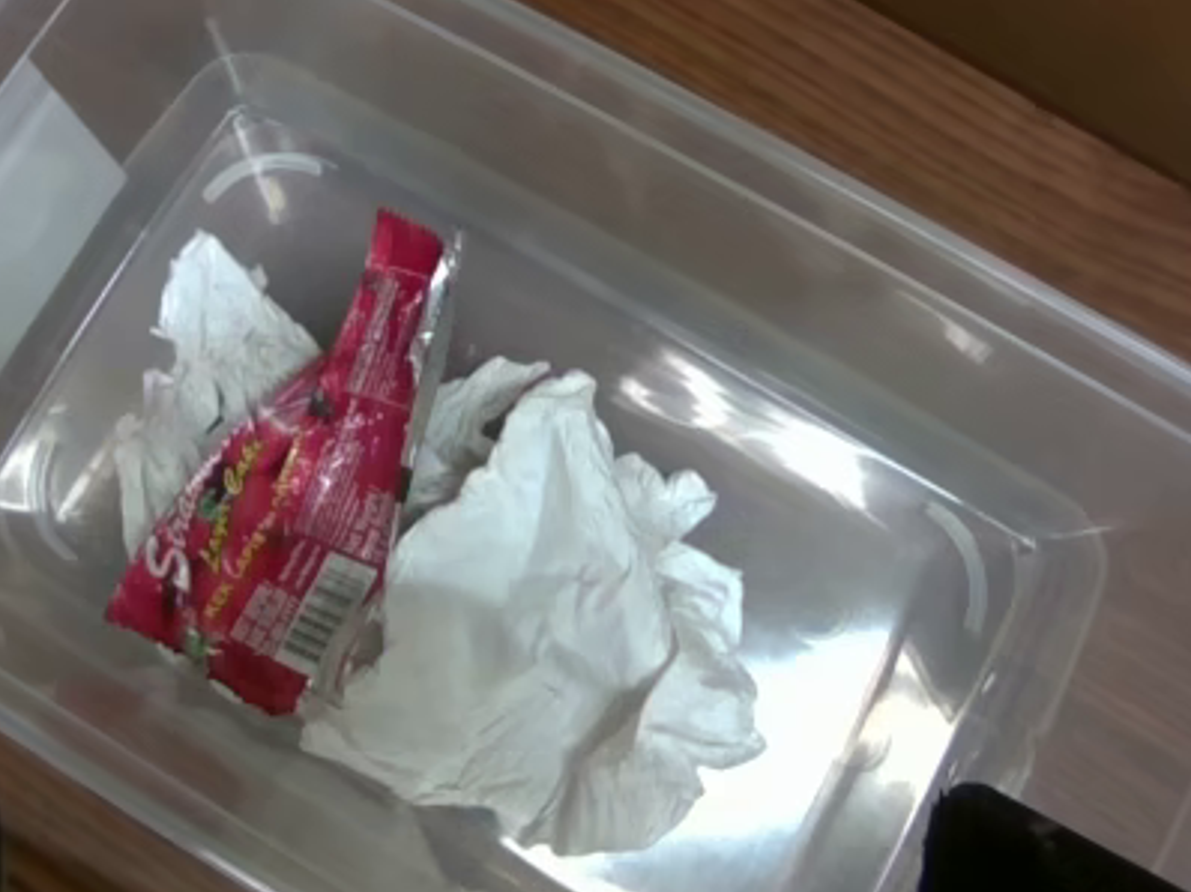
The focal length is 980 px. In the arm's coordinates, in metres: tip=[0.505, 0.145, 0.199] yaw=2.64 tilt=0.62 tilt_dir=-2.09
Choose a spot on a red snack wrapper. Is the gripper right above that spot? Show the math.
Red snack wrapper: pixel (252, 579)
Going straight down, the gripper lands at: (450, 708)
Offset right in the picture ~ -0.054 m
Offset up in the picture ~ 0.034 m
Picture right, in the arm's axes = (cos(yaw), sin(yaw)) = (cos(2.64), sin(2.64)) = (-0.877, 0.481)
Picture up, in the arm's axes = (-sin(yaw), cos(yaw)) = (-0.481, -0.877)
Move = offset right * picture right + offset up * picture up = -0.054 * (-0.877, 0.481) + 0.034 * (-0.481, -0.877) = (0.031, -0.056) m
New position = tip + move = (0.505, 0.145) + (0.031, -0.056) = (0.536, 0.089) m
Distance to move = sqrt(0.031**2 + (-0.056)**2) = 0.064 m
Lined up (within 0.02 m)? 0.064 >= 0.02, so no
